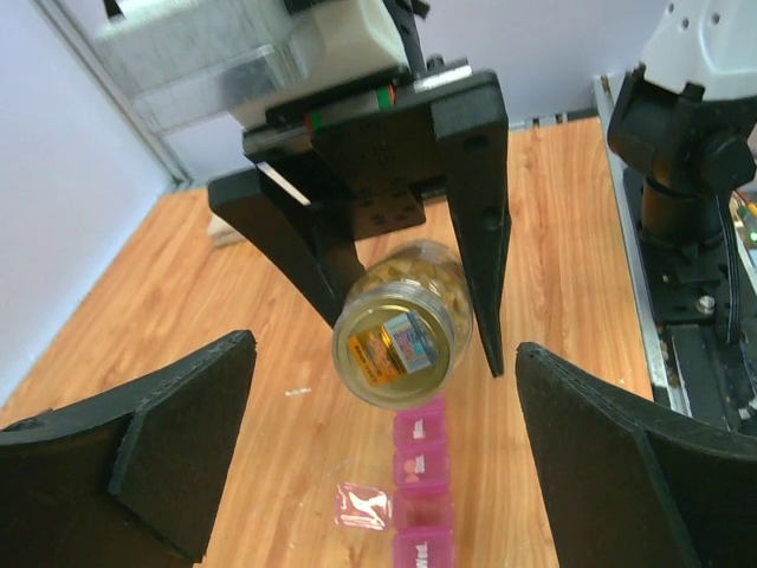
Compute the depth of the jar in camera coordinates. (in cm) Answer: 14.2 cm
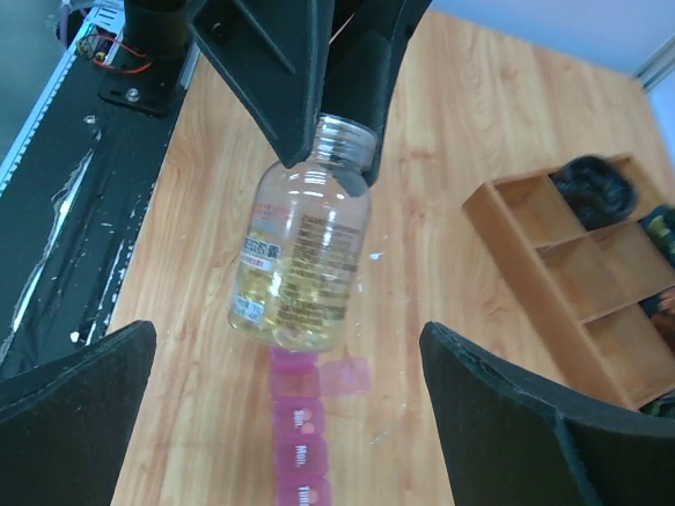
Compute the depth of the jar in camera coordinates. (in cm) Answer: 17.6 cm
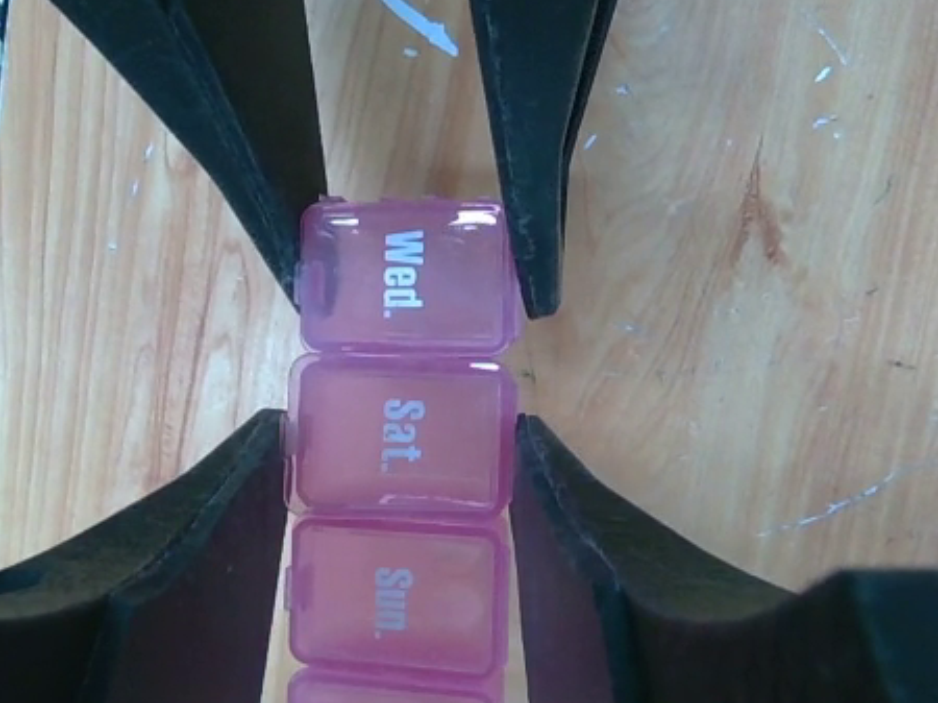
Compute the depth of the pink pill box @ (397,276) in camera coordinates. (in cm) Answer: 14.1 cm
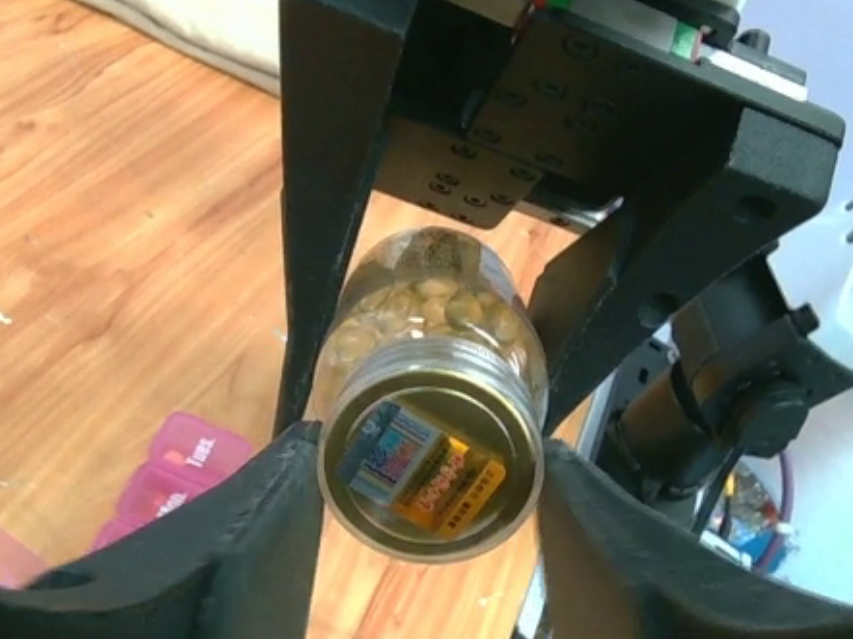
Compute the depth of the jar in camera coordinates. (in cm) Answer: 12.8 cm
